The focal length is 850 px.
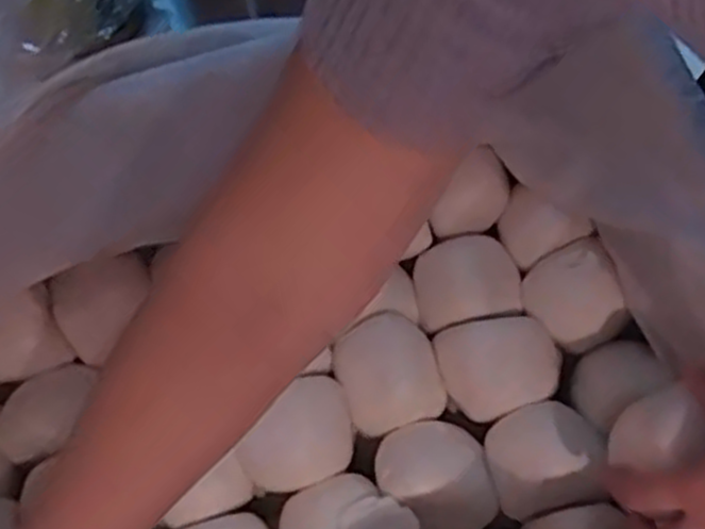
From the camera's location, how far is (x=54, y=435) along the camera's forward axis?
0.65 meters

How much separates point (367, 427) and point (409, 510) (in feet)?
0.22

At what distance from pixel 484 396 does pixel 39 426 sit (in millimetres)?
327

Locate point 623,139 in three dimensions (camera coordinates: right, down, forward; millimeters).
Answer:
(195, -89, 601)

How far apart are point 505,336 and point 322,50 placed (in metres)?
0.36

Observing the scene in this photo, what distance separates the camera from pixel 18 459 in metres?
0.64

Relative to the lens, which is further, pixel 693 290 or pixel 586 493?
pixel 586 493

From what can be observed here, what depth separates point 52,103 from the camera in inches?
19.99

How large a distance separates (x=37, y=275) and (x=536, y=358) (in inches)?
14.38

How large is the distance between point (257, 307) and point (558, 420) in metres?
0.34

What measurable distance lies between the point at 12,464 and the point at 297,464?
0.21 metres

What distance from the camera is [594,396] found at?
64.1 centimetres

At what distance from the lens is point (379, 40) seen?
11.79 inches

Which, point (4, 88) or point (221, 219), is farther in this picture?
point (4, 88)

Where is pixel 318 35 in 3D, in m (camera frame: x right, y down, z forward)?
(-0.012, -0.083, 0.310)

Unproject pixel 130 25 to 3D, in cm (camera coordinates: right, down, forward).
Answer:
(-40.9, -44.2, 158.9)

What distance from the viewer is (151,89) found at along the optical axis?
53.7 centimetres

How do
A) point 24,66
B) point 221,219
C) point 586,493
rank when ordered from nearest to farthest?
point 221,219 → point 586,493 → point 24,66

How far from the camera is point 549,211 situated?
26.13 inches

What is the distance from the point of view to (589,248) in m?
0.65

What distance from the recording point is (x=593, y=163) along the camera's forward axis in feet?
2.06

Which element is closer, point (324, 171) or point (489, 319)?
point (324, 171)

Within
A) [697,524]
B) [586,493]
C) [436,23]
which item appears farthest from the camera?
[586,493]
